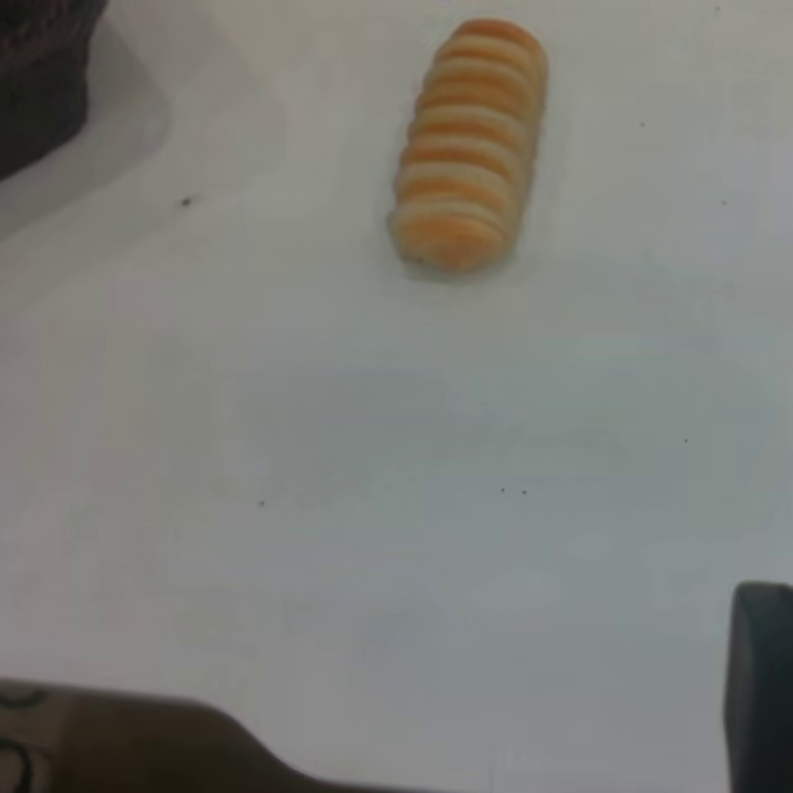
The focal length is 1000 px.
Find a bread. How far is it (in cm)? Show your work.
Pixel: (470, 141)
Edges: (408, 130), (534, 162)
Size in pixels = √((534 - 408)² + (162 - 130)²) = 130 px
Physical size ≈ 6.4 cm
Distance = focal length · physical size / size in pixels = 1000 · 6.4 / 130 = 49.2 cm
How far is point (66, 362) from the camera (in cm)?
47.0
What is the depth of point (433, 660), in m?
0.409
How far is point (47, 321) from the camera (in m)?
0.479
